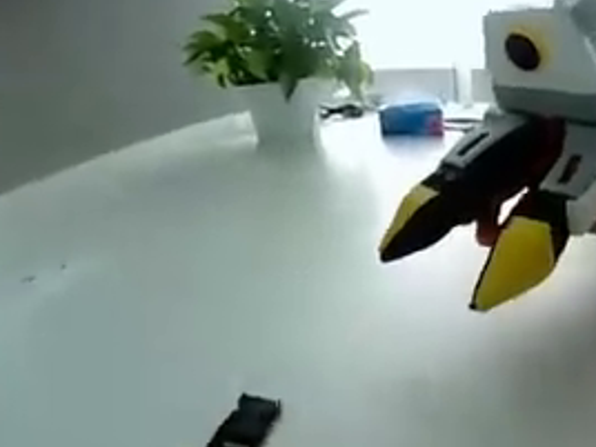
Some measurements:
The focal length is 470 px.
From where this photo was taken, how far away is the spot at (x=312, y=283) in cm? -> About 33.4cm.
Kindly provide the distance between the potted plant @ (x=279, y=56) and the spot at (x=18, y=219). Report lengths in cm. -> Just about 52.4cm.
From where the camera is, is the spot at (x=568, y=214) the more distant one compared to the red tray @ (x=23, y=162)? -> The camera can't see the red tray from here.
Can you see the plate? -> No
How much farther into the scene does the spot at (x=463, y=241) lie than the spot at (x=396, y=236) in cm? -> 12.4cm, approximately.
